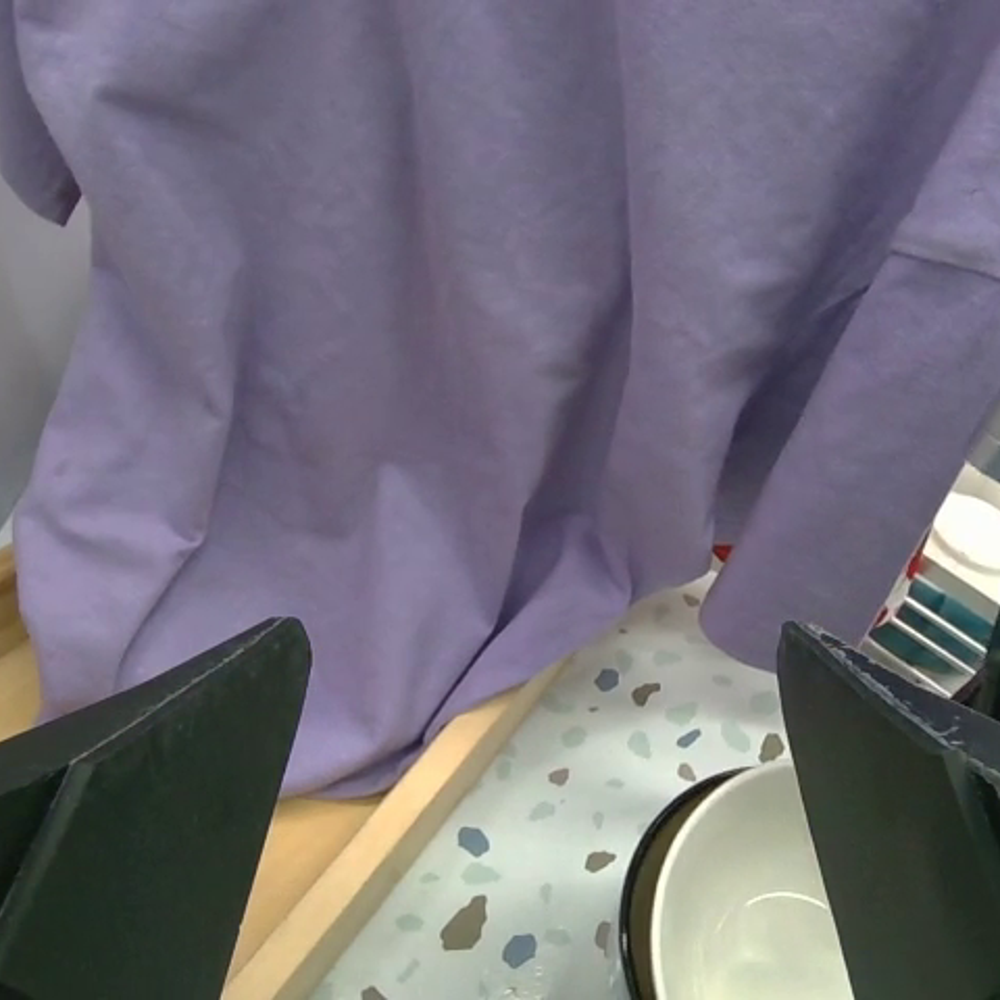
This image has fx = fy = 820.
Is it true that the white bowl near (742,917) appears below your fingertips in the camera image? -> yes
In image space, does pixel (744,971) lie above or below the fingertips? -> below
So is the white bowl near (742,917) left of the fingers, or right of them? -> right
